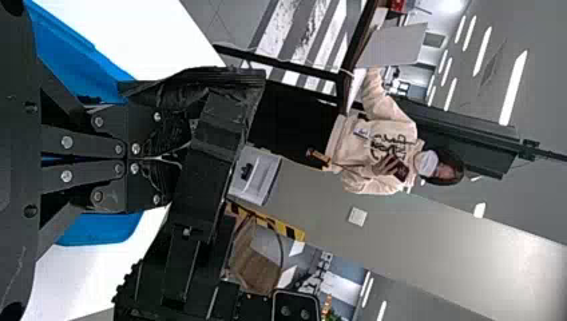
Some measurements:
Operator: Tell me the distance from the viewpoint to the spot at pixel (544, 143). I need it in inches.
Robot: 122.6 in
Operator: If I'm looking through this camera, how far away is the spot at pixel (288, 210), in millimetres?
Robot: 2520 mm
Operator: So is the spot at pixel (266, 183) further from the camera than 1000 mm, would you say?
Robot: Yep
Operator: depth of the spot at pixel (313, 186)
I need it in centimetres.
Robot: 249.8 cm
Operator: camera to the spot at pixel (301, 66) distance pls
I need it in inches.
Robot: 50.6 in
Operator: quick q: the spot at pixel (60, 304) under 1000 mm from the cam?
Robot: Yep
